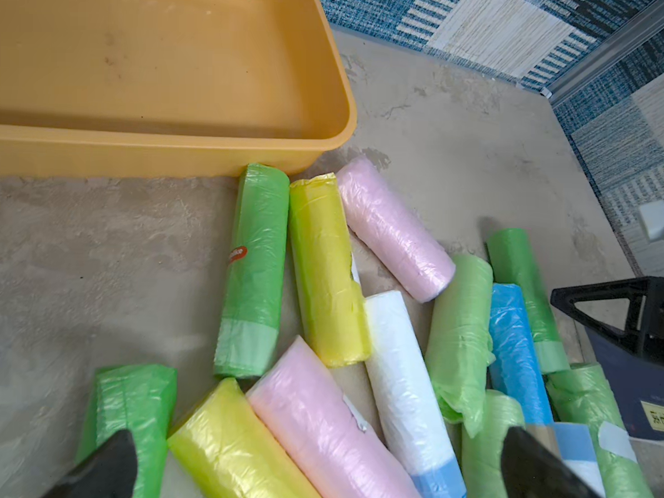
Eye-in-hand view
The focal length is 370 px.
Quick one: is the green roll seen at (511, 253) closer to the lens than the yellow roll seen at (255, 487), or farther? farther
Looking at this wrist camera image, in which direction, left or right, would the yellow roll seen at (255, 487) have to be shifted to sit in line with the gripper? right
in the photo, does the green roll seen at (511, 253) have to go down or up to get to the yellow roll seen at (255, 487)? down
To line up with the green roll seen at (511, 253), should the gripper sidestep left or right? right
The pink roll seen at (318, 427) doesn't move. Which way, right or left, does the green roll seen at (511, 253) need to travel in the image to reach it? left
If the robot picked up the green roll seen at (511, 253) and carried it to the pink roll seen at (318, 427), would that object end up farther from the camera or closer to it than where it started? closer
